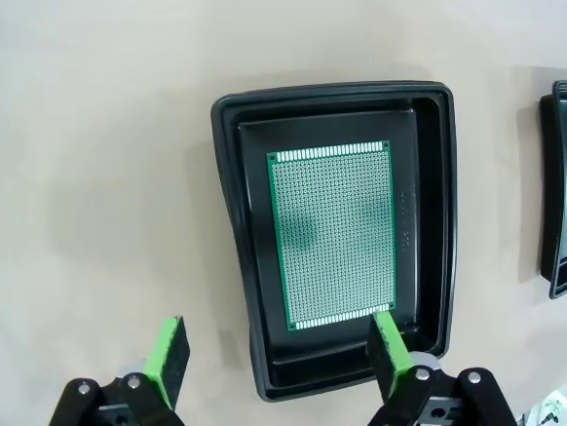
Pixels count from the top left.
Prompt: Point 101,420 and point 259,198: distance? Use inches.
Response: The actual distance between point 101,420 and point 259,198 is close to 5.9 in.

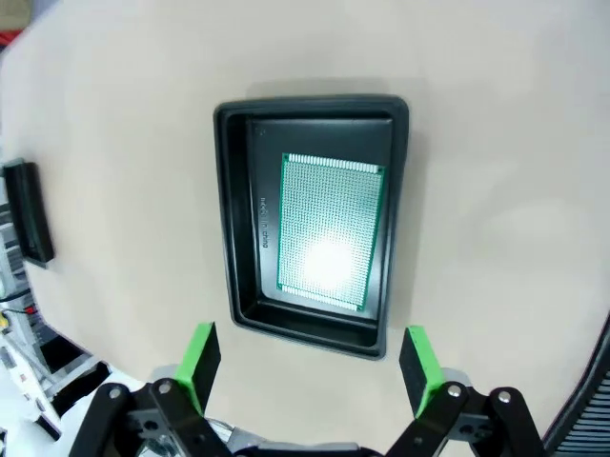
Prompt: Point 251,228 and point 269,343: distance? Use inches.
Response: The actual distance between point 251,228 and point 269,343 is close to 4.9 in.

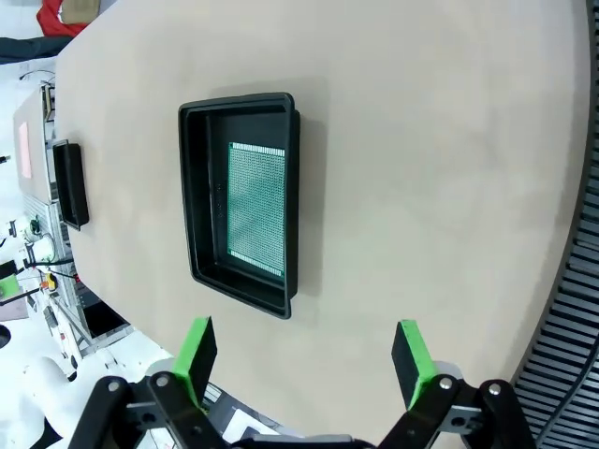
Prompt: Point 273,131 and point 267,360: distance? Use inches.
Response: The actual distance between point 273,131 and point 267,360 is close to 10.1 in.

